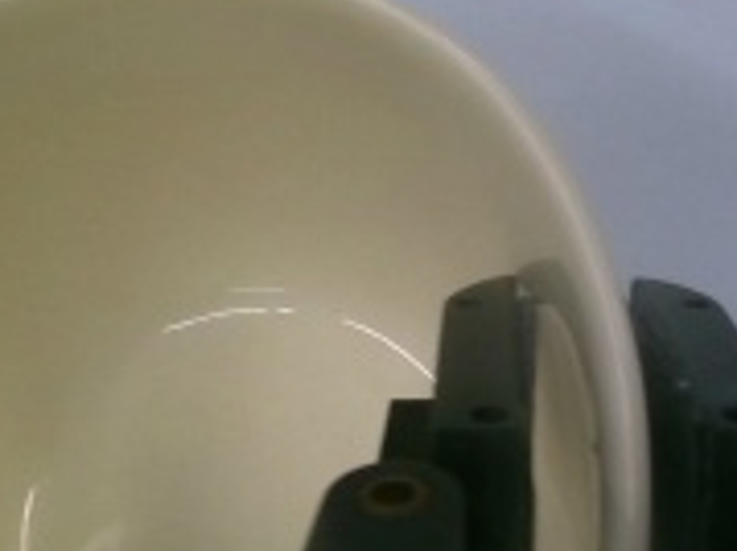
Prompt: Find the distance between the surface at (212,425) and the camera. Measure in cm. Number only.
Response: 14.4

Prompt: Looking at this photo, is the surface at (483,2) farther from the camera than the surface at (261,458)? Reply YES or NO.
Response: YES.

Prompt: Need to know the nearer one: the surface at (660,474) or the surface at (697,252).
Response: surface at (660,474)

Prompt: Let me know whether the surface at (599,104) is farther from the camera than 10 centimetres. Reply YES or NO.
Response: YES.

